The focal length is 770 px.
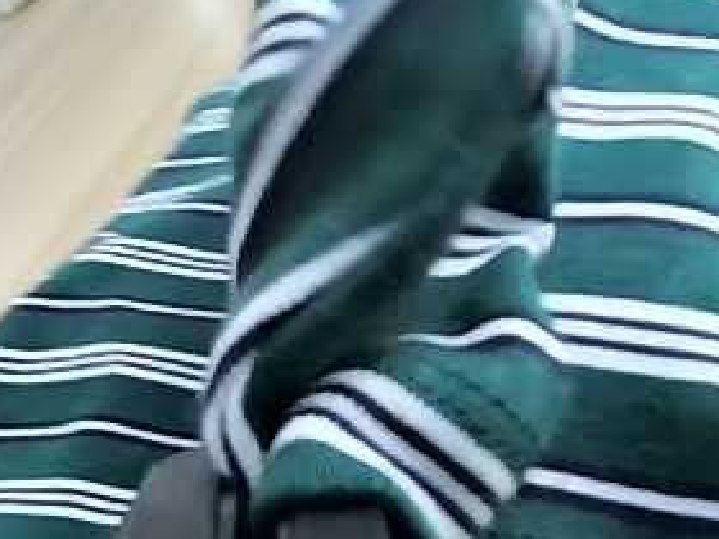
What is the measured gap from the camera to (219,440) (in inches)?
2.77

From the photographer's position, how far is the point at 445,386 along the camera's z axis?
0.072 m

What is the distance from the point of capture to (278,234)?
74mm

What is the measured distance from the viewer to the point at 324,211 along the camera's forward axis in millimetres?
73

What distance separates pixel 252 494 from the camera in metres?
0.067

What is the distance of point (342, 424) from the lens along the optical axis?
68 mm

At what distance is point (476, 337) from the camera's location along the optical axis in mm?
76

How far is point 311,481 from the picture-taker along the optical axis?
6.4 cm
